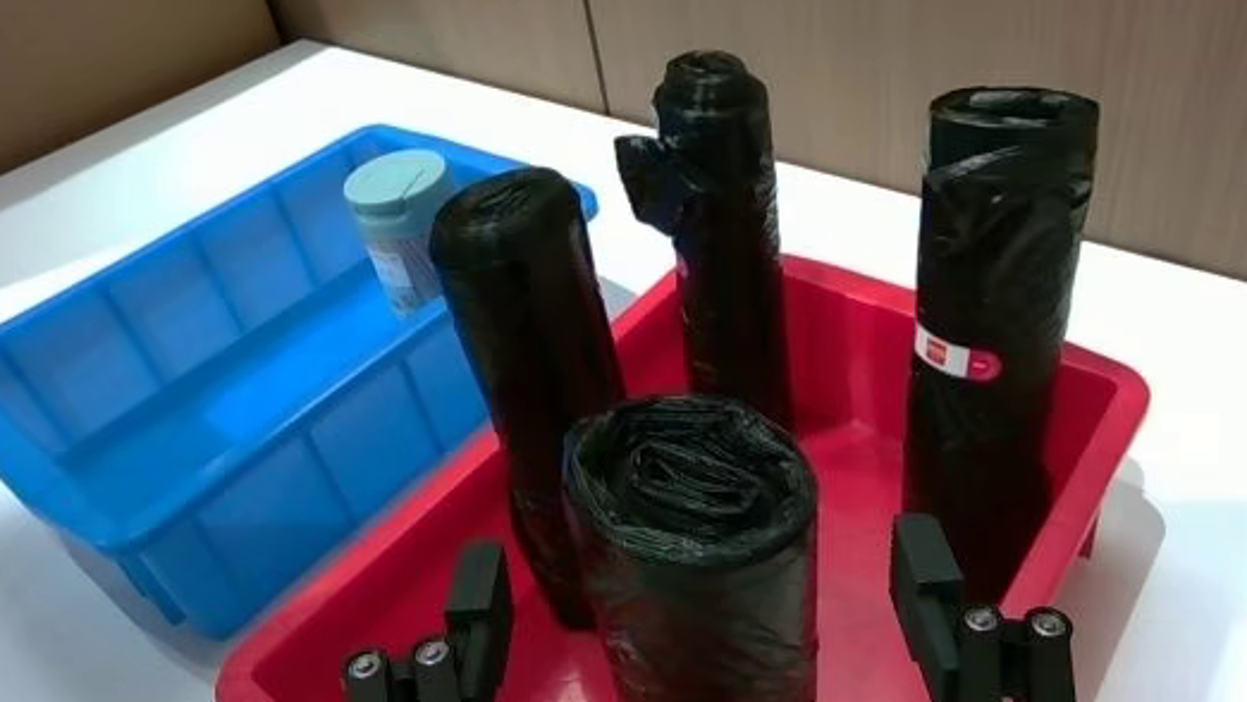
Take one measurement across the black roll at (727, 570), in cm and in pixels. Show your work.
Actual size ≈ 4.1 cm
Edge pixels: (586, 578), (813, 566)
Apparent size = √((813 − 586)² + (578 − 566)²) = 227 px
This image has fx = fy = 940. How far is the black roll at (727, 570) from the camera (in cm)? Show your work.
Depth = focal length × actual size / apparent size = 940 × 4.1 / 227 = 17.0 cm
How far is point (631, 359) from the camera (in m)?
0.357
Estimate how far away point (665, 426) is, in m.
0.180
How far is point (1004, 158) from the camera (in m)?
0.247
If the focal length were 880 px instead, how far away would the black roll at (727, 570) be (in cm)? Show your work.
Depth = focal length × actual size / apparent size = 880 × 4.1 / 227 = 15.9 cm
